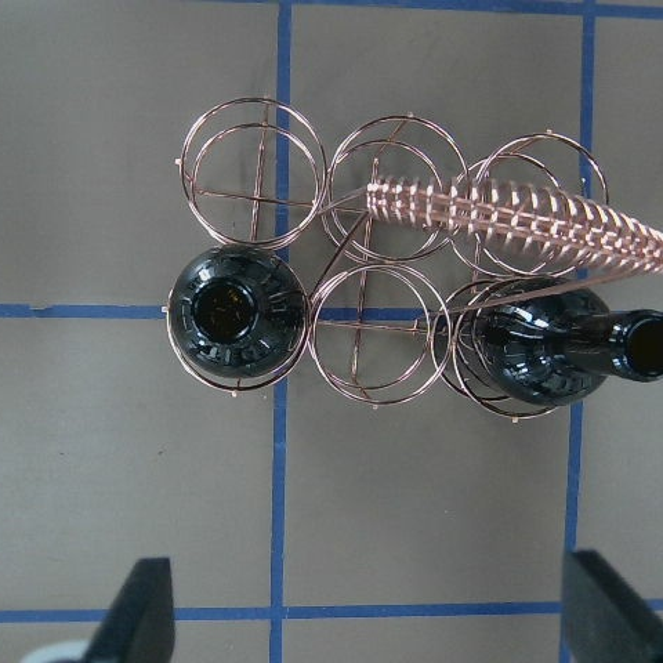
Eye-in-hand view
Input: Say whether the bottle at x=550, y=348 is less than 19 in from the pincer tips.
Output: Yes
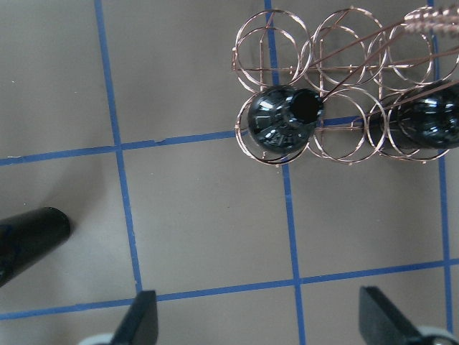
Input: Say whether the bottle at x=31, y=233 is less than 30 in from the pincer tips.
Output: Yes
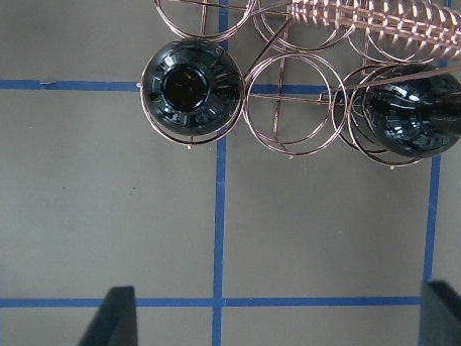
Input: Say whether the bottle at x=416, y=116 is less than 20 in from the pincer tips.
Output: Yes
